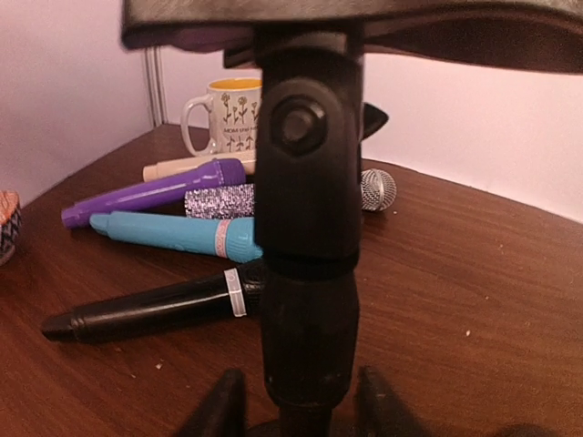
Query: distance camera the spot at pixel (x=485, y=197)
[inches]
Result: 16.3 in.
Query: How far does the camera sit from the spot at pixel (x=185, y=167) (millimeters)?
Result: 382 mm.
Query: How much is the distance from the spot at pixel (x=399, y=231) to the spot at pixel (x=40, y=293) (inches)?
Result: 15.5 in.
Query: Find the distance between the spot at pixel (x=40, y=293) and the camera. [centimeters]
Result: 22.9 cm.
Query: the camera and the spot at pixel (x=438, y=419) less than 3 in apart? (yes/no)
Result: No.
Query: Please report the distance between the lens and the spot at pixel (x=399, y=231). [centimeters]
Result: 33.9 cm.
